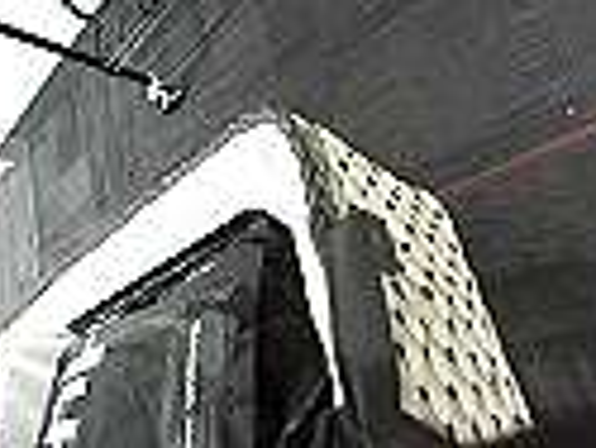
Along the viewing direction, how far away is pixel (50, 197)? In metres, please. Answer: I'd say 1.626 metres.
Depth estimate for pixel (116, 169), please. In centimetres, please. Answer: I'd say 131.9 centimetres.
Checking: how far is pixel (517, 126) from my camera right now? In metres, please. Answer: Approximately 0.619 metres.
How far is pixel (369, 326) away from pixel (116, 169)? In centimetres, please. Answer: Approximately 134.3 centimetres.
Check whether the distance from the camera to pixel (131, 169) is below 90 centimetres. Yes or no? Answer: no
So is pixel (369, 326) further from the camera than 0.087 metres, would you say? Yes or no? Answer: yes
